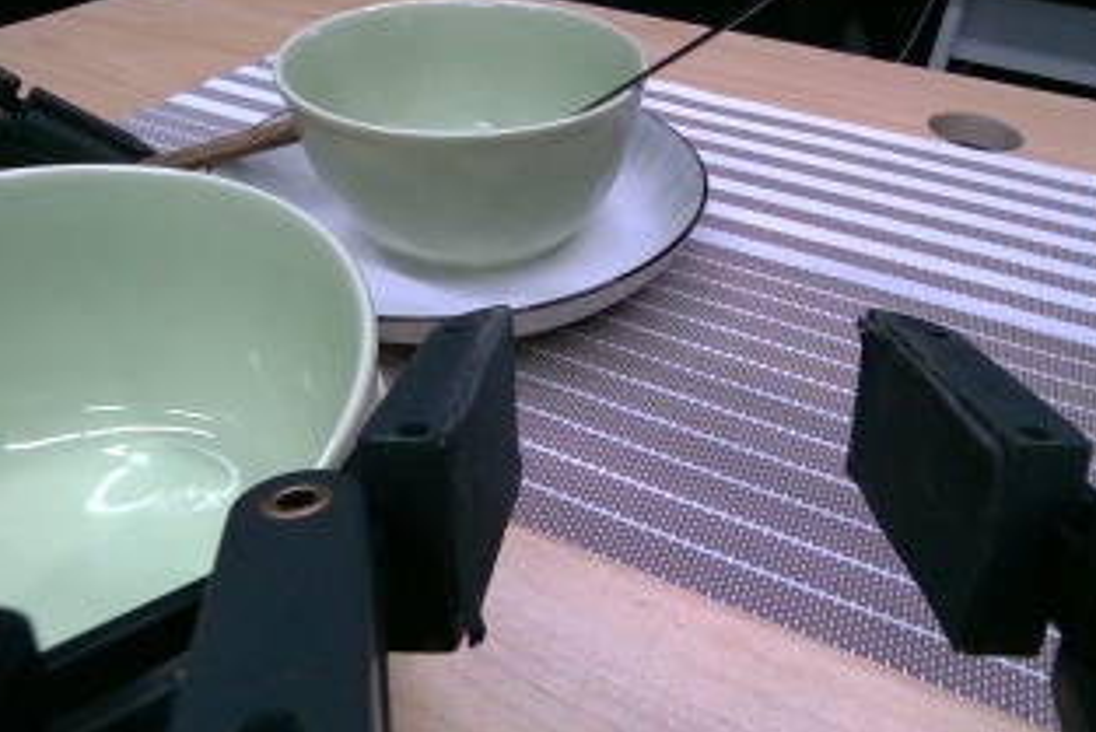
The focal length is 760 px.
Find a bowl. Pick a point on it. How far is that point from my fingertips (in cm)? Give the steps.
Where the fingertips would meet: at (684, 388), depth ≈ 11.2 cm
Bowl: at (439, 89), depth ≈ 30.5 cm
Ahead = object depth - fingertip depth = 30.5 - 11.2 = 19.3 cm
Right of the fingertips ≈ -8.3 cm
Down from the fingertips ≈ -10.9 cm
Distance = sqrt(ahead^2 + right^2 + down^2) = sqrt(19.3^2 + (-8.3)^2 + (-10.9)^2) = 23.7 cm
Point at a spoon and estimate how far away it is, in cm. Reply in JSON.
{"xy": [274, 134], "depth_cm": 29.7}
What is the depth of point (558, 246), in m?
0.285
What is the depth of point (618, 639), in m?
0.175
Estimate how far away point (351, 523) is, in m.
0.063
